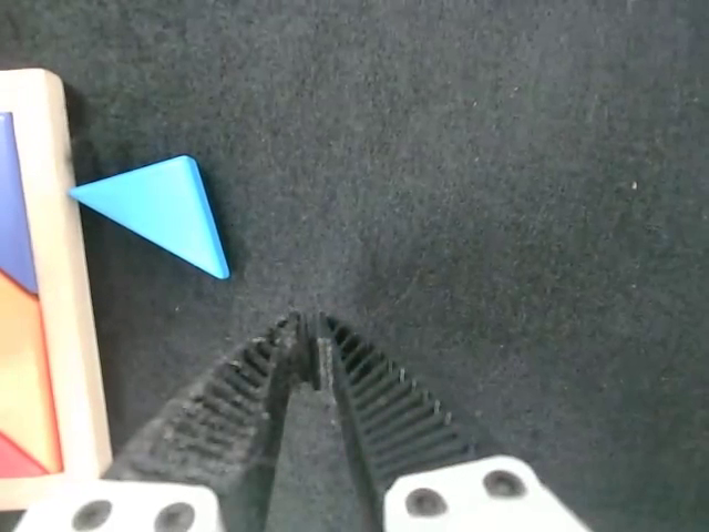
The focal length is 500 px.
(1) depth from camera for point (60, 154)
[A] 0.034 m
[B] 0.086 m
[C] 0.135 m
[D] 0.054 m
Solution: C
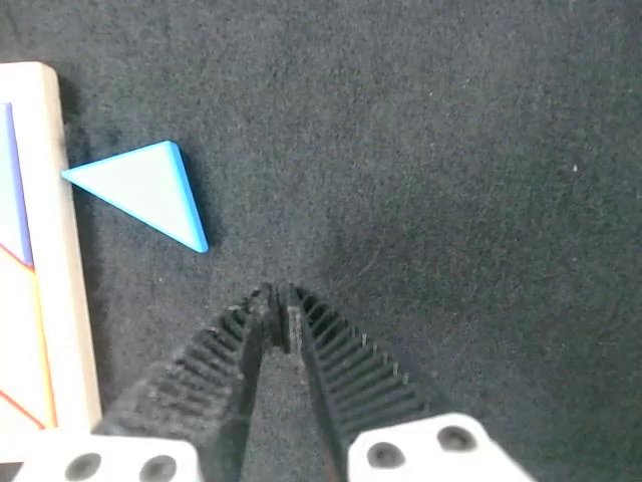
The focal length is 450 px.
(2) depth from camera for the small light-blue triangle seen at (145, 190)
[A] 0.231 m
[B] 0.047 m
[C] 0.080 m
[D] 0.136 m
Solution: D
